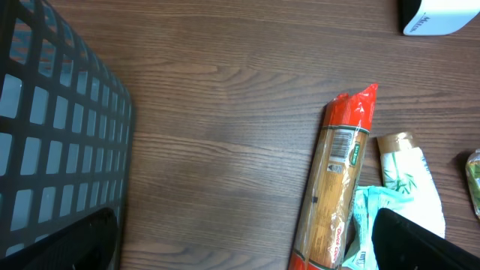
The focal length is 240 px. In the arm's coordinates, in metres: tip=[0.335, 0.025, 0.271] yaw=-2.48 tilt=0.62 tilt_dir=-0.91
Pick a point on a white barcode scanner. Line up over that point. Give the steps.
White barcode scanner: pixel (432, 17)
Going straight down, the gripper lands at: (240, 187)
Offset right in the image ≈ 0.280 m
Offset up in the image ≈ 0.249 m
Image right, in the arm's axes = (cos(yaw), sin(yaw)) = (cos(-2.48), sin(-2.48)) = (-0.789, -0.614)
Image up, in the arm's axes = (-sin(yaw), cos(yaw)) = (0.614, -0.789)
Move = offset right · image right + offset up · image up = 0.280 · (-0.789, -0.614) + 0.249 · (0.614, -0.789) = (-0.068, -0.368) m
Goal = tip + move = (0.335, 0.025) + (-0.068, -0.368) = (0.267, -0.343) m
Length of the move = √((-0.068)² + (-0.368)²) = 0.374 m
Already lined up (within 0.02 m)? 0.374 ≥ 0.02, so no
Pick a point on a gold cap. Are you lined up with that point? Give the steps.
Gold cap: pixel (395, 142)
Going straight down, the gripper lands at: (240, 187)
Offset right in the image ≈ 0.222 m
Offset up in the image ≈ 0.067 m
Image right, in the arm's axes = (cos(yaw), sin(yaw)) = (cos(-2.48), sin(-2.48)) = (-0.789, -0.614)
Image up, in the arm's axes = (-sin(yaw), cos(yaw)) = (0.614, -0.789)
Move = offset right · image right + offset up · image up = 0.222 · (-0.789, -0.614) + 0.067 · (0.614, -0.789) = (-0.134, -0.189) m
Goal = tip + move = (0.335, 0.025) + (-0.134, -0.189) = (0.201, -0.164) m
Length of the move = √((-0.134)² + (-0.189)²) = 0.232 m
Lined up (within 0.02 m)? 0.232 ≥ 0.02, so no
